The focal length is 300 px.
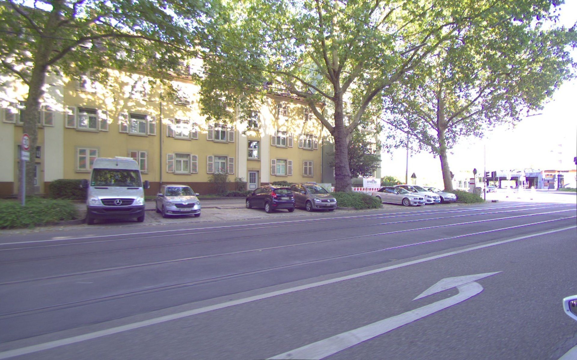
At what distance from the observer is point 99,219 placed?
12.5 meters

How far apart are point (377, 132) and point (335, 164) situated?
2114 centimetres

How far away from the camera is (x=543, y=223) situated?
1098cm

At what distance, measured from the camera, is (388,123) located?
30.4m

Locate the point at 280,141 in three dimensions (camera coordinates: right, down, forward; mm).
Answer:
(-1101, -4271, 31923)

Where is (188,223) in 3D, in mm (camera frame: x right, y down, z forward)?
(-4093, 1578, 11891)

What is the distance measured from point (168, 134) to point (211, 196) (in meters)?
6.80

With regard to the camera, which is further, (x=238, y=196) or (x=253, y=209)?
(x=238, y=196)

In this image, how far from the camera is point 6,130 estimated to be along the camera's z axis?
1958 centimetres

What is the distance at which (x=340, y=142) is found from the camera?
20328 mm

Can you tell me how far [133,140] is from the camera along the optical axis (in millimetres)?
23860

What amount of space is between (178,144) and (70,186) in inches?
348

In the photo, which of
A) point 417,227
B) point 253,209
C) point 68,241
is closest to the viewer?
point 68,241

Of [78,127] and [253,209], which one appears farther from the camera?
[78,127]

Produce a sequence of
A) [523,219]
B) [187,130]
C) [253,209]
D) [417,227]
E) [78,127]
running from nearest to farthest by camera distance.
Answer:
[417,227] → [523,219] → [253,209] → [78,127] → [187,130]

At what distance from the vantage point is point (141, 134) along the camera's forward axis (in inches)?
949

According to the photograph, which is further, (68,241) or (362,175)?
(362,175)

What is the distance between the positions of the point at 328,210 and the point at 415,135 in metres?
13.7

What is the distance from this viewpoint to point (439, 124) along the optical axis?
2969 cm

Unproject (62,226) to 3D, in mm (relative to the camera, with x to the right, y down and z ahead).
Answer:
(-8127, 1518, 10559)

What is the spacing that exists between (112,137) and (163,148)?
12.2 ft

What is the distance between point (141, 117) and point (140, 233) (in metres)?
19.2

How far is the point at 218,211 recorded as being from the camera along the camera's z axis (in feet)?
53.2
